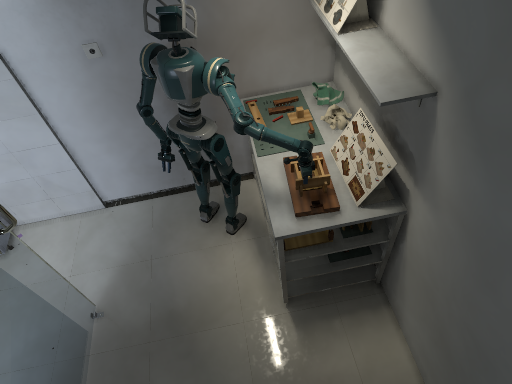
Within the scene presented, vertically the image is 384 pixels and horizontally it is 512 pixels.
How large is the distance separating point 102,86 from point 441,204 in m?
2.00

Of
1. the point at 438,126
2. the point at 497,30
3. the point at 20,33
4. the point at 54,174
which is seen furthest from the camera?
the point at 54,174

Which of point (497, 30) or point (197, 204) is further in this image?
point (197, 204)

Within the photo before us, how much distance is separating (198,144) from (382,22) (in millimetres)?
1124

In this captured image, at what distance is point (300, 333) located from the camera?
2172 mm

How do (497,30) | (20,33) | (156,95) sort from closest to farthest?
(497,30)
(20,33)
(156,95)

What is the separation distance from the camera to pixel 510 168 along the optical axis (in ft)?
3.34

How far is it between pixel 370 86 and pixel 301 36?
1.01m

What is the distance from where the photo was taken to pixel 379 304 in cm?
223.6

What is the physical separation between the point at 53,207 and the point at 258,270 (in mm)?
1756

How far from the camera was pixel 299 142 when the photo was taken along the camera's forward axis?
5.113 feet

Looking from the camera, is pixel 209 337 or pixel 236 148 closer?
pixel 209 337

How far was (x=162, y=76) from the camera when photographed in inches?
68.42

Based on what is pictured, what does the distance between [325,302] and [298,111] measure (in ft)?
4.00

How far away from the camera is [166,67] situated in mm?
1696

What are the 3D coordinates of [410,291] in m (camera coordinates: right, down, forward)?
(0.820, 0.528, 1.882)

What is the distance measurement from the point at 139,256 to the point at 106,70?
4.316 feet

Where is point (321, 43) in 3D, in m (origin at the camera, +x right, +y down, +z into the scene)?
(0.413, -0.937, 2.240)

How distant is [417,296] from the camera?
1.81 meters

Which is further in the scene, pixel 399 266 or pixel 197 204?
pixel 197 204

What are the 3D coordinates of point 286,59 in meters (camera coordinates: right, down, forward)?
(0.196, -0.852, 2.281)

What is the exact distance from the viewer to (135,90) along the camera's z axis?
7.416ft

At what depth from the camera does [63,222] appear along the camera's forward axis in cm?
293.2
